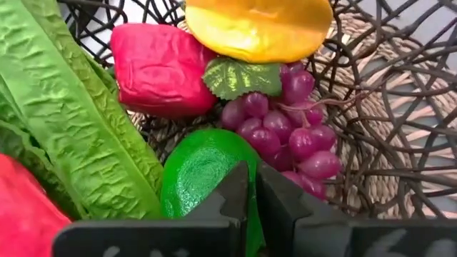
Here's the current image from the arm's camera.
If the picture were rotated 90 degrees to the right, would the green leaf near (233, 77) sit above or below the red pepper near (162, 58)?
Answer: Below.
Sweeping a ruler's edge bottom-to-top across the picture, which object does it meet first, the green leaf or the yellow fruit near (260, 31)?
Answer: The green leaf.
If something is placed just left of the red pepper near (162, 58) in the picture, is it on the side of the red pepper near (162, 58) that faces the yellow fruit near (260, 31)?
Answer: No.
